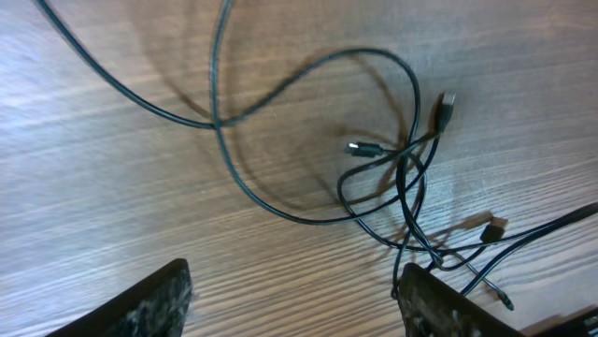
> Exercise: find the lateral displacement from the fingertips to the plug at (443, 113).
right 107 mm
> Check the wrist cam and decide if the hand goes up or down to aim at the plug at (443, 113).
up
> Forward distance along the tool axis, fingertips to the plug at (443, 113)?
149 mm
